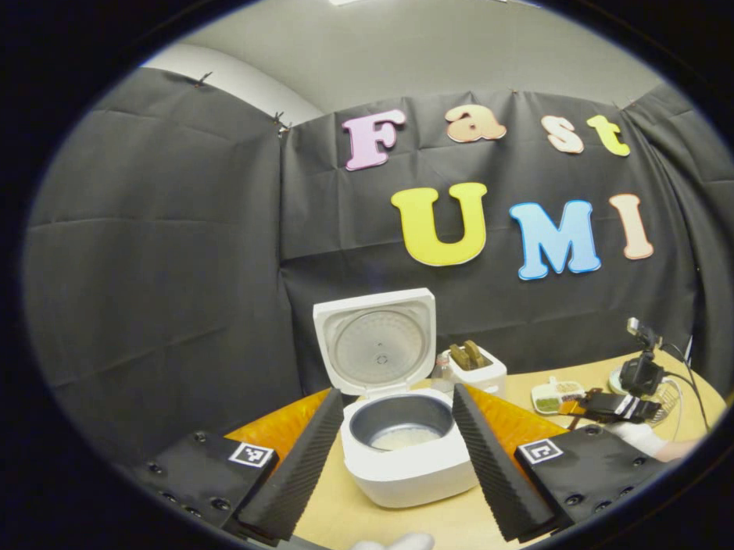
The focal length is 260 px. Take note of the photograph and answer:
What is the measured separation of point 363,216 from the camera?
95.2 centimetres

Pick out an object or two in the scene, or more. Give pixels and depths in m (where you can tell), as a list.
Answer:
- bench (331,512)
- rice cooker (405,434): 0.485 m

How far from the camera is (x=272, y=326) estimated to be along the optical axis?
0.944 metres

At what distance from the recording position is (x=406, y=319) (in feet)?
1.679

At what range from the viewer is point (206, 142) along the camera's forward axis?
2.277 feet

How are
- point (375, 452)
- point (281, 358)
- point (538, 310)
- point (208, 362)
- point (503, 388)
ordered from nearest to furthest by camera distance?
point (375, 452)
point (503, 388)
point (208, 362)
point (538, 310)
point (281, 358)

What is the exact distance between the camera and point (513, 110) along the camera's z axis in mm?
742

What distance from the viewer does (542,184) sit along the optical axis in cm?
73.6

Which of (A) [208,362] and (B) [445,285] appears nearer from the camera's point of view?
(A) [208,362]

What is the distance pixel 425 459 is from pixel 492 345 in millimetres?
656

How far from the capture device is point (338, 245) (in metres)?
0.978

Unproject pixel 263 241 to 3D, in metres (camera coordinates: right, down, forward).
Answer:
(-0.430, -0.156, 0.969)

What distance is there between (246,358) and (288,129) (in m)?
1.244

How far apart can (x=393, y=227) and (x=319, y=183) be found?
1.334ft

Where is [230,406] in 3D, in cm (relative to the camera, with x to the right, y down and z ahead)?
(-50.1, 51.6, 67.1)

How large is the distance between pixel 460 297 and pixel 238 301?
0.811 m

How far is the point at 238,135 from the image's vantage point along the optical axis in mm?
835

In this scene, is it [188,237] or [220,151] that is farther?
[220,151]
